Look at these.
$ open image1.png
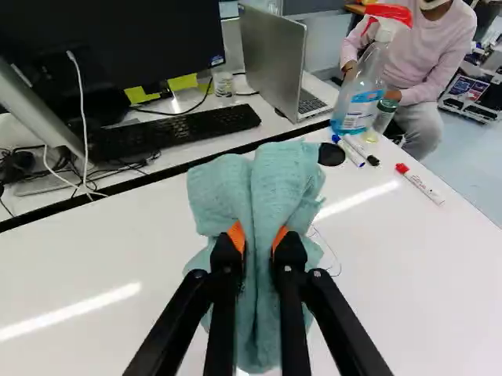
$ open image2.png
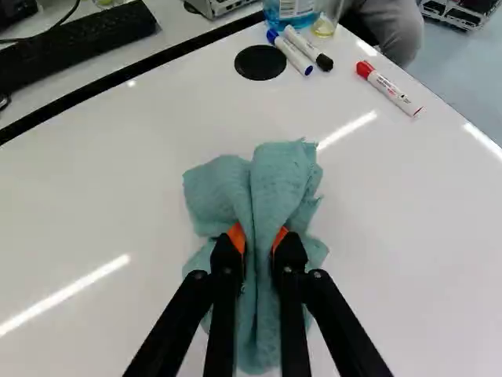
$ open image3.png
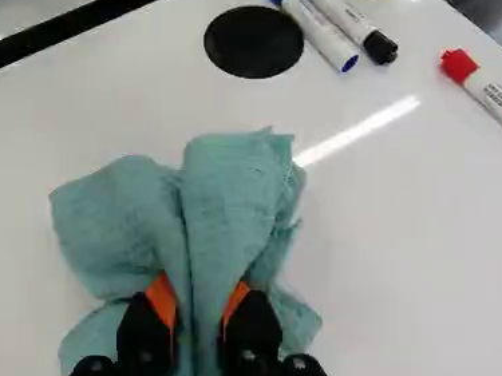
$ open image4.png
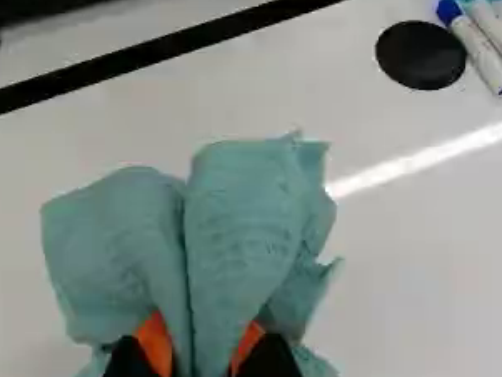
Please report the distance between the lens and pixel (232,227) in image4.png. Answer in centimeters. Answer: 12.9
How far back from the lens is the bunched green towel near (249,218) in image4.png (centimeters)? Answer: 13.1
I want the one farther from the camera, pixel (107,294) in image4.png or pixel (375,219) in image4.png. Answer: pixel (375,219) in image4.png
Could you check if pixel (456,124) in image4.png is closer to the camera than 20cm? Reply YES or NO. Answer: NO
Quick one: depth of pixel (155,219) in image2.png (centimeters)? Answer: 22.8
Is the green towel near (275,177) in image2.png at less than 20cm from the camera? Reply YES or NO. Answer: YES
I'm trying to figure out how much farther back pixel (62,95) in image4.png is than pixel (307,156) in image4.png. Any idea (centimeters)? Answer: 24.2
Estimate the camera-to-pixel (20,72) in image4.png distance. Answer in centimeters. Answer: 40.5
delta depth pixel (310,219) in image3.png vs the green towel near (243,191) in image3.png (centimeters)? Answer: 9.8
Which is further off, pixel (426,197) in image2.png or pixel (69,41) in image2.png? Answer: pixel (69,41) in image2.png
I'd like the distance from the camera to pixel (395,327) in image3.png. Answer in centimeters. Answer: 21.0
